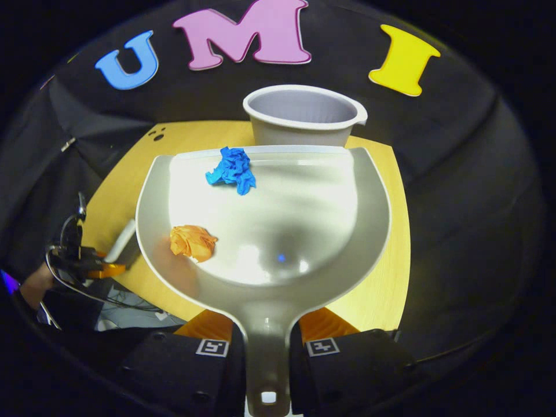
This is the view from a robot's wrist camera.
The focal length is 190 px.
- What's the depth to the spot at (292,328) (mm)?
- 79mm
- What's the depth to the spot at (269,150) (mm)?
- 151mm
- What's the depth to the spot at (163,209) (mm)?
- 131mm
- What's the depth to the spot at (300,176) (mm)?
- 152mm
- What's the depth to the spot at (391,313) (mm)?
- 257mm
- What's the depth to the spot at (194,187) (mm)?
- 147mm
